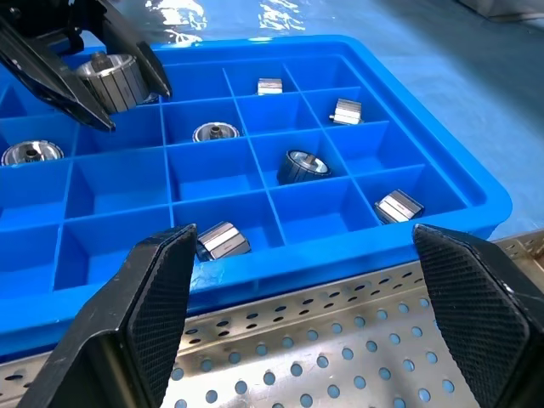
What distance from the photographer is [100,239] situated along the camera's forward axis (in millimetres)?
182

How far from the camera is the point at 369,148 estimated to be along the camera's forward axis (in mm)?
258

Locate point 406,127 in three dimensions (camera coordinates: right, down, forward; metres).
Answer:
(0.101, -0.055, 0.240)

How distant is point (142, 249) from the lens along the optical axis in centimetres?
7.7

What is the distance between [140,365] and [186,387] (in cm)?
11.4

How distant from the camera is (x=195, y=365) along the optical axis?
6.46 inches

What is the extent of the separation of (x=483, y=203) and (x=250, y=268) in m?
0.135

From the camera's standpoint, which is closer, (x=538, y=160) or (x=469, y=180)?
(x=469, y=180)

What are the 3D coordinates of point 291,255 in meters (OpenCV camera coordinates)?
(0.011, 0.023, 0.147)

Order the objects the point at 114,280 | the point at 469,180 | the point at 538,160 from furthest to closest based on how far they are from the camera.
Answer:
1. the point at 538,160
2. the point at 469,180
3. the point at 114,280

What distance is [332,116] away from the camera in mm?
274

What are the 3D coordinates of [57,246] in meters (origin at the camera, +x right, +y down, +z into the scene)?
(-0.100, 0.020, 0.158)

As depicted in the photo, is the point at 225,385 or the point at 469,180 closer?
the point at 225,385

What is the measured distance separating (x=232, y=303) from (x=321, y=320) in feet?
0.198

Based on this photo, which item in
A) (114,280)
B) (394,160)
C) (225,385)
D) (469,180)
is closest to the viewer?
(114,280)

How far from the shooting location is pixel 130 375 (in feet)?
0.197

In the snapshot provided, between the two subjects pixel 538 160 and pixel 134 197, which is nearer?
pixel 134 197

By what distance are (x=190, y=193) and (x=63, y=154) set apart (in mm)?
92

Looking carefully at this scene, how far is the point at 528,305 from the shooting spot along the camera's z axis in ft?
0.198

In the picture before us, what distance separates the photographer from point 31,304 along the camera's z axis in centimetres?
12.2

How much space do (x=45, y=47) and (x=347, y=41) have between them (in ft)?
0.790

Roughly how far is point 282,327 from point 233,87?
20.7 cm

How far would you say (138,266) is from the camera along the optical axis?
0.233 ft
